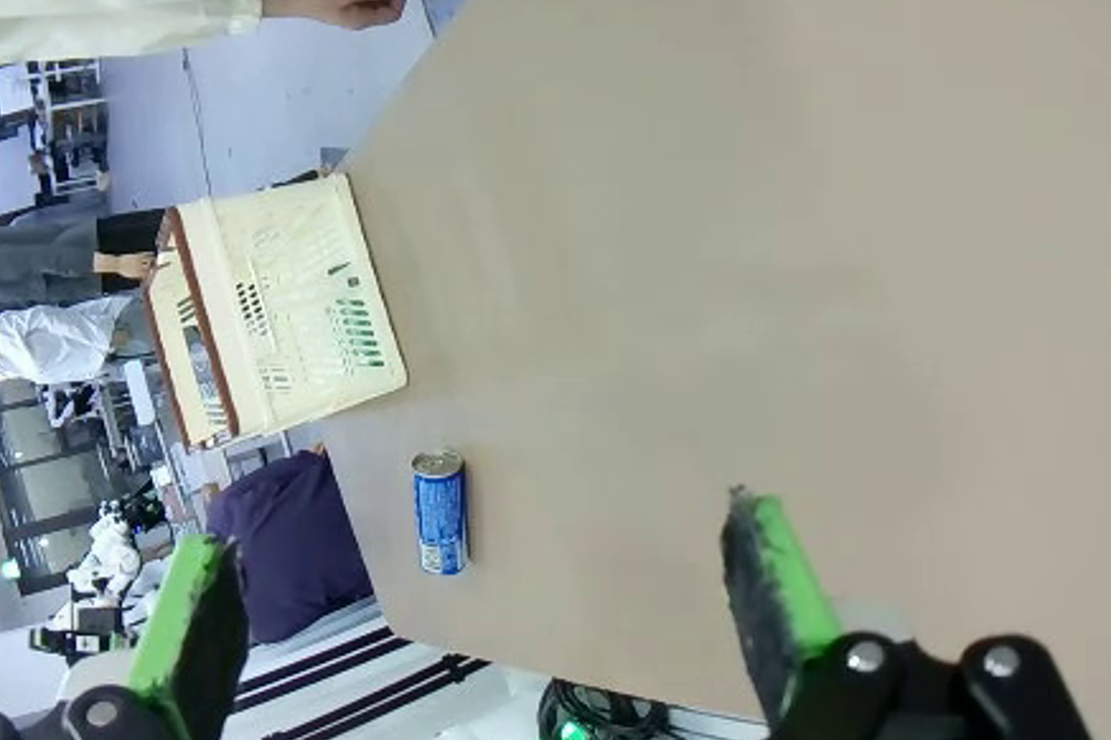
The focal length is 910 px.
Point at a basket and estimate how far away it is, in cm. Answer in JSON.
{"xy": [273, 331], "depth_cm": 95.3}
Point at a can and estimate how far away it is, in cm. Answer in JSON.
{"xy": [441, 474], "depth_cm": 90.5}
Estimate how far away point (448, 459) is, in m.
0.937
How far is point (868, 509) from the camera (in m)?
0.483
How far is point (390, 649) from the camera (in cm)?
179.1
